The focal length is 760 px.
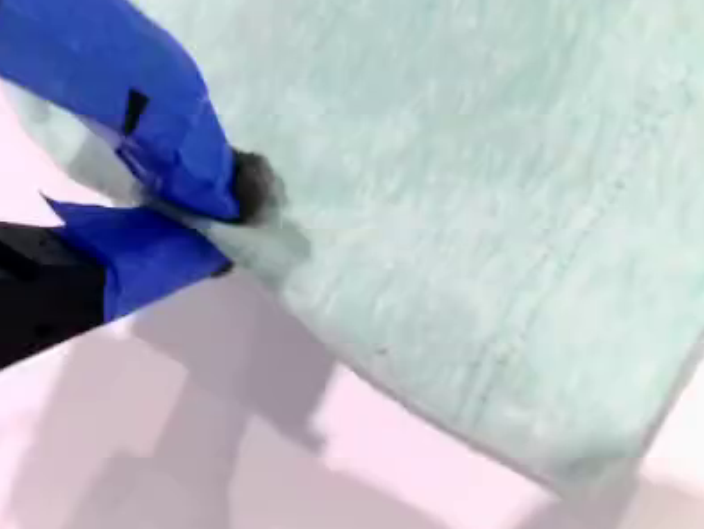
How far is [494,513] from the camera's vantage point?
107 millimetres

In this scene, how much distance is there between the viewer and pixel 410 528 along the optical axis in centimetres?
11.1

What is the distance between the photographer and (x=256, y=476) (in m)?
0.124

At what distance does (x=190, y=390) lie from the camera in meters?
0.133

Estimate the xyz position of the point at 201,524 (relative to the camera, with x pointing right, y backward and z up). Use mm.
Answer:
(-25, -127, -48)

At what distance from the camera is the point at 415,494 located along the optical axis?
112 millimetres

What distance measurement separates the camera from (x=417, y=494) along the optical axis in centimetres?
11.2

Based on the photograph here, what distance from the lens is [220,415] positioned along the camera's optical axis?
12.9 cm

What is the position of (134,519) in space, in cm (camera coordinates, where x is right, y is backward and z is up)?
(-3.8, -13.4, -4.9)

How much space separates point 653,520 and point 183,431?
75 millimetres

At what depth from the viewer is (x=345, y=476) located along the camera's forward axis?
0.384 ft

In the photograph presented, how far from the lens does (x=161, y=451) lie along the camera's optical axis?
0.439ft

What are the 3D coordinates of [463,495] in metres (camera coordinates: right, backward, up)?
(0.015, -0.109, -0.036)
